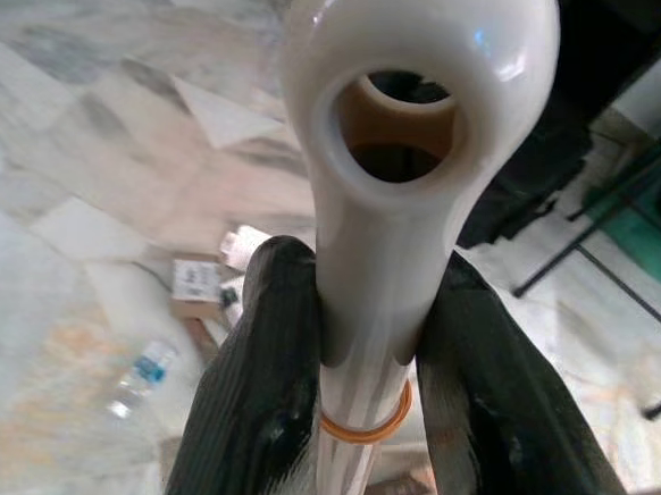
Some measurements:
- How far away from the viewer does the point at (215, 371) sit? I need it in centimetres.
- It's 6.5 cm away.
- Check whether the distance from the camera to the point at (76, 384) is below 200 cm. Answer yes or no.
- Yes
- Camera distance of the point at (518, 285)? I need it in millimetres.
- 1138 mm.
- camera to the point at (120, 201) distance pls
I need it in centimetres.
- I'd say 88.9 cm.
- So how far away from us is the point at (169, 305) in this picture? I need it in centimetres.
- The camera is 78.7 cm from the point at (169, 305).
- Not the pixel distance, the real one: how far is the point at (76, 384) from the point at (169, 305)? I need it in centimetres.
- approx 17.9 cm
